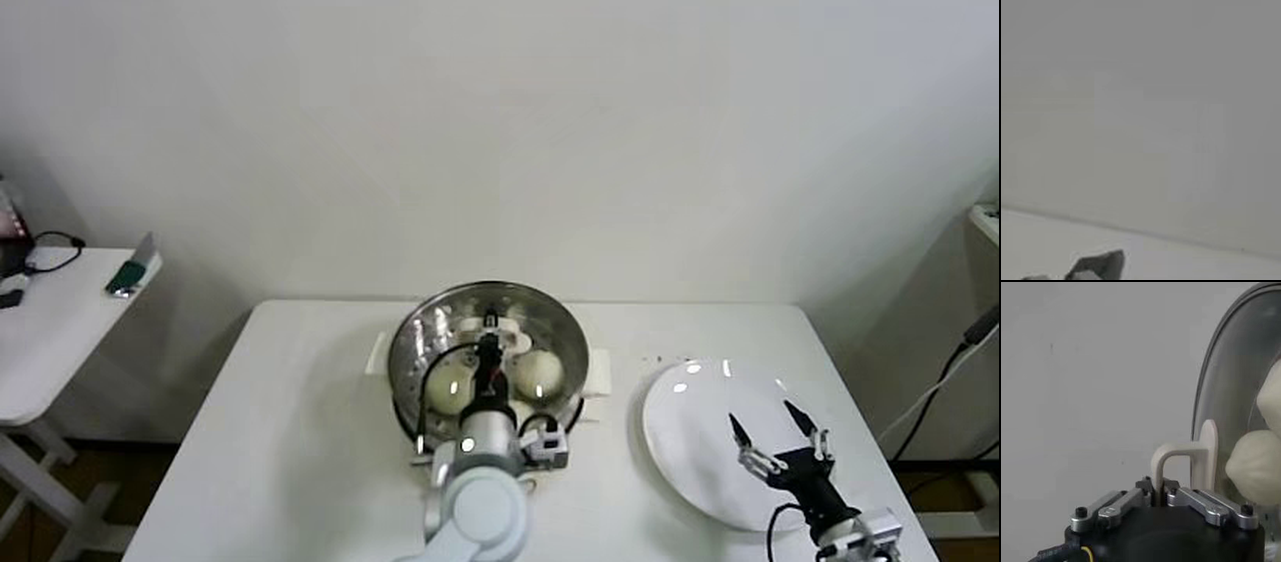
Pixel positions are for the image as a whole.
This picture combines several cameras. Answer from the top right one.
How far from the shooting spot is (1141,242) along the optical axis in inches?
23.36

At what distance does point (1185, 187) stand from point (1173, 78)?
0.128m

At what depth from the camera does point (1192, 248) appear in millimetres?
585

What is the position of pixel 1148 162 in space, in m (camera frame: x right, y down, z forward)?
(0.011, 0.027, 0.598)

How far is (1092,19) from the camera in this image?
58.7cm

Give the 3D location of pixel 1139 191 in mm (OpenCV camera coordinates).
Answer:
(0, 63, 609)

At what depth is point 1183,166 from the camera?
1.922ft

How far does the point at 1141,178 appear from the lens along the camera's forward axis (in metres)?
0.605

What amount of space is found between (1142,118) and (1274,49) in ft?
0.557

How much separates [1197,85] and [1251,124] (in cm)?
7.5

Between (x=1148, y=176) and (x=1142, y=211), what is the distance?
0.046 m

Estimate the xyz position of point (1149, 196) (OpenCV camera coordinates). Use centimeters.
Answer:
(1.3, 6.8, 60.6)

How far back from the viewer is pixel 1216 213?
1.922ft

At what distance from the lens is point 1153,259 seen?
549mm

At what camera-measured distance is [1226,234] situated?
0.587m

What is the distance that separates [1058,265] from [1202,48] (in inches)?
10.89

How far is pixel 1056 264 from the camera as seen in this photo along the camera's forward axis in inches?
20.53

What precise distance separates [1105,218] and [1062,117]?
0.440ft
